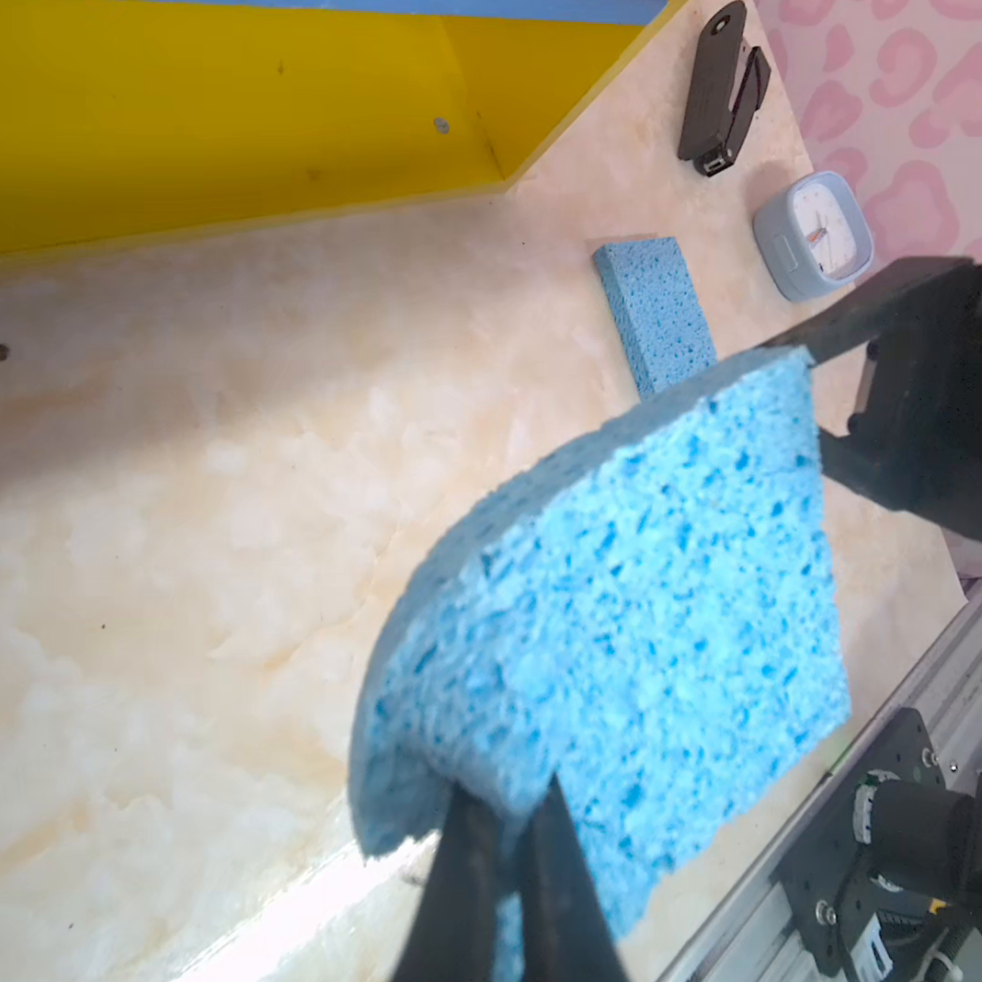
- length the black stapler at (x=718, y=95) please
A rough figure will do. Reply in plain English.
- I make the black stapler at (x=718, y=95) about 145 mm.
- Estimate depth: the black stapler at (x=718, y=95). A rough figure will do. Reply in plain English.
- It's roughly 490 mm from the lens.
- How far from the camera would you say the blue clock at (x=815, y=233) is? A rough figure will do. Reply in plain English.
- Looks like 510 mm.
